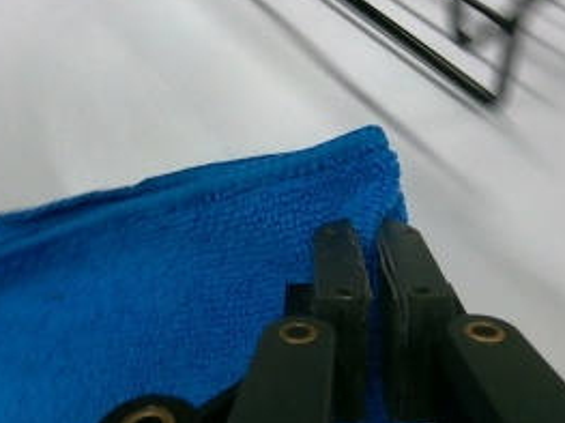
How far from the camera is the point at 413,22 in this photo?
169 millimetres

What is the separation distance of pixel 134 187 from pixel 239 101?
0.195 feet

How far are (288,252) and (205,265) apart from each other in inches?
0.79

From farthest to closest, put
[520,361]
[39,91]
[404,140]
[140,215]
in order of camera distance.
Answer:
[39,91] > [404,140] > [140,215] > [520,361]

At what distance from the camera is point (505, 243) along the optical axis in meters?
0.122

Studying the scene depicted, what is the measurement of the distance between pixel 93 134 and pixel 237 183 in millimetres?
87

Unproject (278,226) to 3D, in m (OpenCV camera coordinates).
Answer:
(-0.001, 0.004, 0.113)

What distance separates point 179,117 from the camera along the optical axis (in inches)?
6.84

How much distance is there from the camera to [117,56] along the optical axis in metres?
0.199

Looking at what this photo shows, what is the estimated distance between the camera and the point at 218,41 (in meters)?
0.189

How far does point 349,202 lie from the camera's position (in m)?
0.115

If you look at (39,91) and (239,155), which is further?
(39,91)

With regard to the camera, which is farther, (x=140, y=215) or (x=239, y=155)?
(x=239, y=155)

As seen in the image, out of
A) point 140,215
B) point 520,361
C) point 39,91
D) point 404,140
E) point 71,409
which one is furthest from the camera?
point 39,91

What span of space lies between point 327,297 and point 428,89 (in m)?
0.105

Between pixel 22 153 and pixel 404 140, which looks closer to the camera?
pixel 404 140

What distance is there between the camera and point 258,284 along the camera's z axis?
4.19 inches

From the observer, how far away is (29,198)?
170 millimetres

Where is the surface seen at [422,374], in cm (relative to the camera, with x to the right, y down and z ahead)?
(2.3, 2.6, 7.3)

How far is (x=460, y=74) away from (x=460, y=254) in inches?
2.51

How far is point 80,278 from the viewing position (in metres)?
0.119

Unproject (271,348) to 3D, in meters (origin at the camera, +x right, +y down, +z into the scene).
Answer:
(-0.001, 0.019, 0.063)
